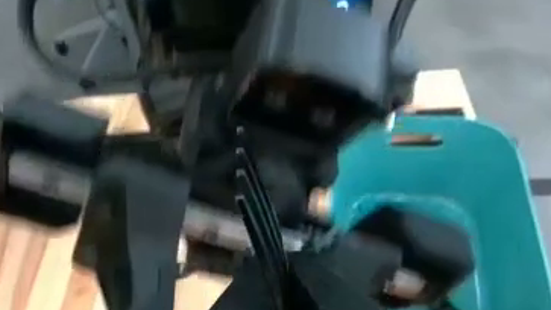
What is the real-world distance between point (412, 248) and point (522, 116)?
1.94m

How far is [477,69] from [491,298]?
1.81 metres

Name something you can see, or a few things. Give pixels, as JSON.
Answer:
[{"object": "thin dark fork", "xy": [254, 211]}]

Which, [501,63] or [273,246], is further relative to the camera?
[501,63]

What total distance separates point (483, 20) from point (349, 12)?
96.81 inches

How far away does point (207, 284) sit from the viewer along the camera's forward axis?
1.834ft

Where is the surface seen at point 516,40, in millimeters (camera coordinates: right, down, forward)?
(1041, -492, 2243)

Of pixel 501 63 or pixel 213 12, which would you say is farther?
pixel 501 63

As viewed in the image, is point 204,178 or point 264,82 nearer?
point 264,82

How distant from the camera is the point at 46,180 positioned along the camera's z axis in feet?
0.56

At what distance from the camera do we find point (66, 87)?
2.29 metres

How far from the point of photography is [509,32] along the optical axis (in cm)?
229.4

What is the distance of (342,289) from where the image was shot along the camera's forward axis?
0.09 meters

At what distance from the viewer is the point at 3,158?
163mm

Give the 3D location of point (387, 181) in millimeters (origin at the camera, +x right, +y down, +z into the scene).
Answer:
(133, 33, 601)

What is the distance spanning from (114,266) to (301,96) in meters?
0.08

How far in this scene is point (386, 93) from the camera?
0.16 meters

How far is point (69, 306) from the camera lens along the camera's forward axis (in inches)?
21.68
